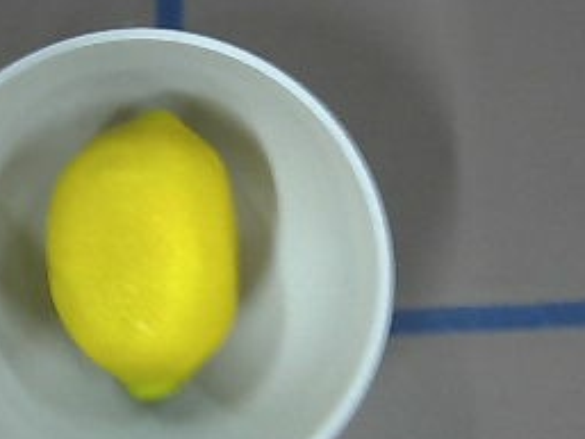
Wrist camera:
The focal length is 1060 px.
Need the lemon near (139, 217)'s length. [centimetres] roughly 9.5 centimetres
